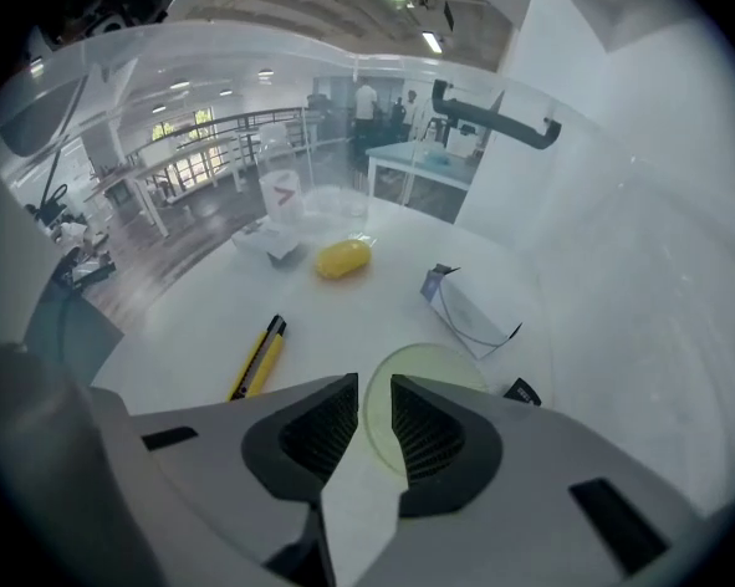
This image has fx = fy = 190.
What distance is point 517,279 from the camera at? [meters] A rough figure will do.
0.32 meters.

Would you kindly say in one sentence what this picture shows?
A two-jawed gripper reaches over a white surface holding several small items, including a yellow and black utility knife, with a bright room and people visible in the background.

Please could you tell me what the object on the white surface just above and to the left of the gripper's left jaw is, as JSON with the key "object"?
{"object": "utility knife"}

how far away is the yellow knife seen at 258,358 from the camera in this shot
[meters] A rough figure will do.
0.18 meters.

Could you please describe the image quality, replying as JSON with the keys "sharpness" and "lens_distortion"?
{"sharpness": "somewhat soft and hazy", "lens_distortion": "strong wide-angle fisheye curvature"}

